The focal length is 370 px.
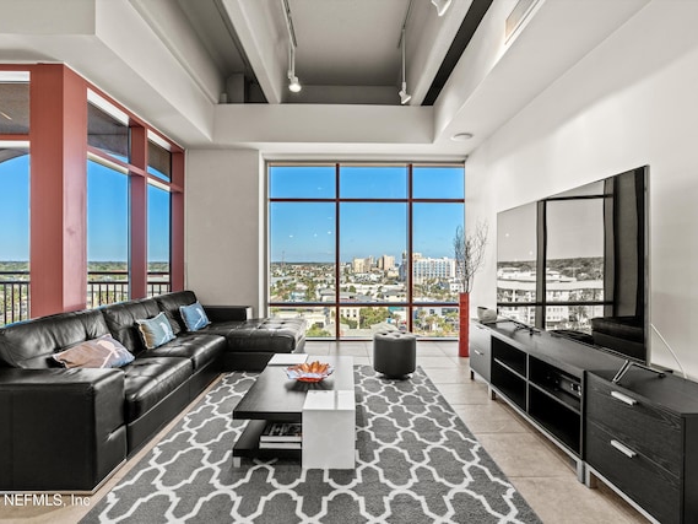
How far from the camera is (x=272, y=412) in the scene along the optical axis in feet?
7.47

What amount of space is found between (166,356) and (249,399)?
1332mm

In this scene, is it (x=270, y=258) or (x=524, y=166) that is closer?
(x=524, y=166)

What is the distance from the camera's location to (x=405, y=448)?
2.57m

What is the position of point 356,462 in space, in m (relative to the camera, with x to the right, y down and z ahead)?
(0.05, 1.28, 2.38)

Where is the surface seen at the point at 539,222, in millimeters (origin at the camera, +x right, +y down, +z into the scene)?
(1525, -316, 2996)

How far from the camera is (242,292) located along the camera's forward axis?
5492mm

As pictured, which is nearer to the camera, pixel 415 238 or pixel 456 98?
pixel 456 98

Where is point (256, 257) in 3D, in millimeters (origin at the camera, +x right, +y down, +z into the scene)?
(-1359, -75, 5497)

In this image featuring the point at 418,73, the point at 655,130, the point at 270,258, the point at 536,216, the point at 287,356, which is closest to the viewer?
the point at 655,130

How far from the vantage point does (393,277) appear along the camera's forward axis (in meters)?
6.03

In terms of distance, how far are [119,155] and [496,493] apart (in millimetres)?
4635

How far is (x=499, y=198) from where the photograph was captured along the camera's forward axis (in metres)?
4.60

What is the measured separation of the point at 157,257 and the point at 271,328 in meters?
2.00

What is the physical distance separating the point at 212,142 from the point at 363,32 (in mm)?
2458

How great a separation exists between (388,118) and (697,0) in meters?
3.41

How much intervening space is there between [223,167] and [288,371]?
370 cm

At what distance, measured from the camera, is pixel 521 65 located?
3.07 metres

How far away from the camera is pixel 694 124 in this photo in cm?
204

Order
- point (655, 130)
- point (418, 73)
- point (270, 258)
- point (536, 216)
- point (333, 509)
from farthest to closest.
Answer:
point (270, 258)
point (418, 73)
point (536, 216)
point (655, 130)
point (333, 509)

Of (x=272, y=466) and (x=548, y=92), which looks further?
(x=548, y=92)

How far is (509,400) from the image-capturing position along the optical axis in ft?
10.0

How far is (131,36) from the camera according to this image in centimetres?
311
